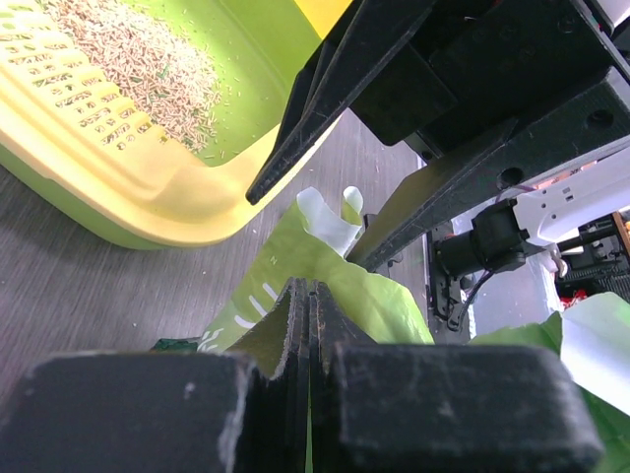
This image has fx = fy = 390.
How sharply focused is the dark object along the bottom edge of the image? It is blurry and out of focus.
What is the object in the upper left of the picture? A litter box containing pellets
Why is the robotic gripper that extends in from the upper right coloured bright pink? It is not pink; it is black.
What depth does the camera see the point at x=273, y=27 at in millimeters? About 452mm.
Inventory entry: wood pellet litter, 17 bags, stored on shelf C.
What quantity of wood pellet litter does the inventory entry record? 17 bags
